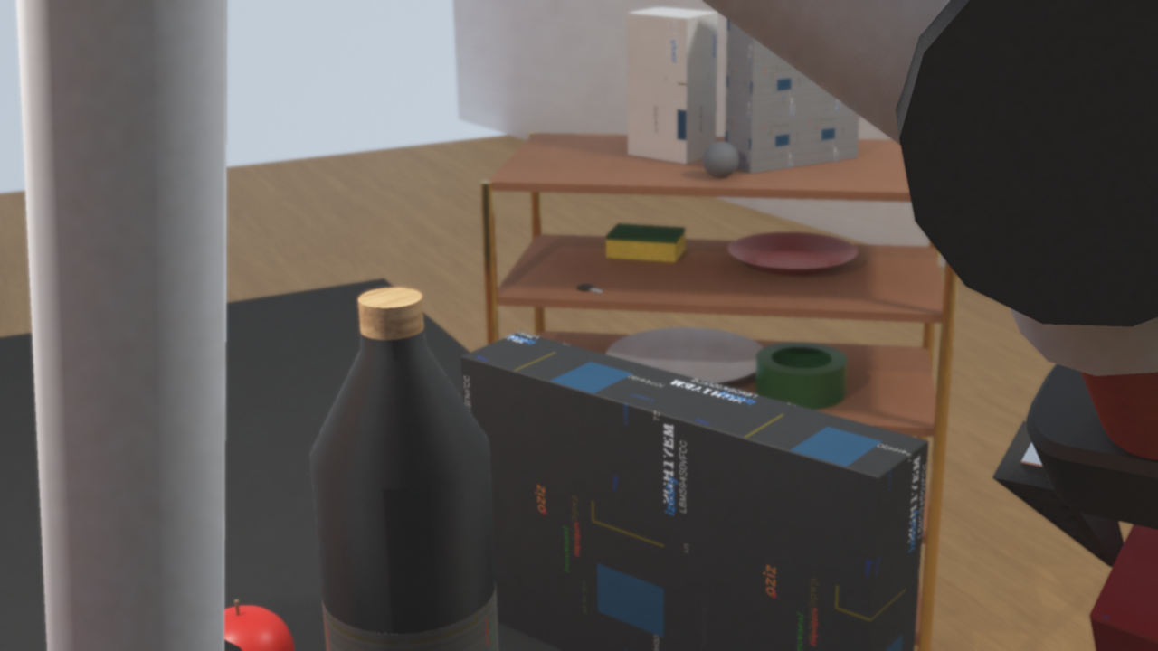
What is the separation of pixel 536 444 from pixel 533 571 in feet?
0.31

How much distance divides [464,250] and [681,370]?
7.122 feet

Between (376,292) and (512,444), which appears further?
(512,444)

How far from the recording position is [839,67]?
0.37 m

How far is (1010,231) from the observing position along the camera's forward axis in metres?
0.34

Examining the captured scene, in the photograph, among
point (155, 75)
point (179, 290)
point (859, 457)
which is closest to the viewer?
point (155, 75)

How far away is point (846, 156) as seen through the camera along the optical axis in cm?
177.0

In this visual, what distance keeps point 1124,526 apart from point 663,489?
5.854ft

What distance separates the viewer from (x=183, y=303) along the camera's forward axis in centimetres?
52.2

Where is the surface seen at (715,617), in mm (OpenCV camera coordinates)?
(82, 175, 856)

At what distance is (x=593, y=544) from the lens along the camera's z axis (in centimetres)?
90.5

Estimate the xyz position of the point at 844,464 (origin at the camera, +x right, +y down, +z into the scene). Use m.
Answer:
(0.143, 0.075, 0.769)

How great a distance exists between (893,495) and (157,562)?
0.40 metres

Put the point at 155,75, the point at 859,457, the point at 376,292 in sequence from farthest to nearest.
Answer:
1. the point at 859,457
2. the point at 376,292
3. the point at 155,75

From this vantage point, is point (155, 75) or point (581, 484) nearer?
point (155, 75)

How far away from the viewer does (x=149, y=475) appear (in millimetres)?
537

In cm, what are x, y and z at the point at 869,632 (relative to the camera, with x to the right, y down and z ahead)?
(16.0, 16.9, 78.6)

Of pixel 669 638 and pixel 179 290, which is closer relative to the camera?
pixel 179 290

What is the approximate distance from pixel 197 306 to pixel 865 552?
406mm

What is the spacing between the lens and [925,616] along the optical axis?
1.78m

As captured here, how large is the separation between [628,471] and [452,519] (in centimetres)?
21.2

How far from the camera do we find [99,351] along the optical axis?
516 millimetres

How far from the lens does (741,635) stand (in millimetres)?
847
